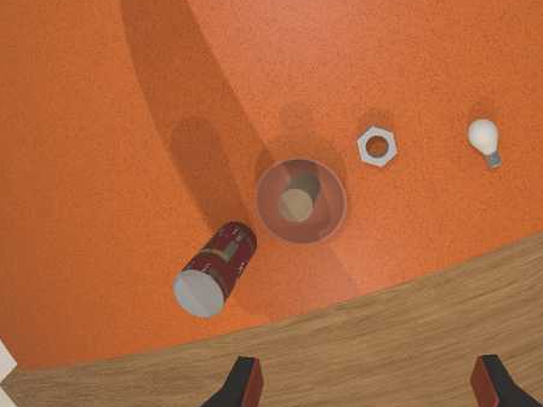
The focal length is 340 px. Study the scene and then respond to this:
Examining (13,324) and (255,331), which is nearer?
(13,324)

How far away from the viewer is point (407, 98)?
1.098 feet

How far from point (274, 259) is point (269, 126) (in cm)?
16.6

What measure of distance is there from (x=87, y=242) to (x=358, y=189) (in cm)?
42.3

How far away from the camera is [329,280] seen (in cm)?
42.2

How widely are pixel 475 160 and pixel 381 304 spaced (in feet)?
3.589

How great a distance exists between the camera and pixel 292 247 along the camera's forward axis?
419 mm

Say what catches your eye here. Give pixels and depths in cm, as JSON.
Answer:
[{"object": "bulb", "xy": [485, 139], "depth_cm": 29.6}, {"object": "can", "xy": [215, 270], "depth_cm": 31.4}, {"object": "nut", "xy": [377, 158], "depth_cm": 34.4}, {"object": "cylinder", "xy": [299, 198], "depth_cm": 31.5}]

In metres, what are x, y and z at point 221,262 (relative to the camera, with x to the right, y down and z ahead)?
(-0.050, 0.057, 0.329)

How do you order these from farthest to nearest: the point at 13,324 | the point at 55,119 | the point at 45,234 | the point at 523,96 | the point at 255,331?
the point at 255,331 → the point at 13,324 → the point at 45,234 → the point at 55,119 → the point at 523,96

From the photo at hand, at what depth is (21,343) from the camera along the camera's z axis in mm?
684

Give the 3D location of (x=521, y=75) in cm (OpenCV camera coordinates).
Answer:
(27.4, -15.2, 29.1)

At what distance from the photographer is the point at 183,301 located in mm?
313

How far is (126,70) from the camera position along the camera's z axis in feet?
1.307

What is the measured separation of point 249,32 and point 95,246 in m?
0.389

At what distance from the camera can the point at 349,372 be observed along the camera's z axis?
1.450 m

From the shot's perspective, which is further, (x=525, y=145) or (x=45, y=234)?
(x=45, y=234)

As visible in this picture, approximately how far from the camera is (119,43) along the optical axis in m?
0.390
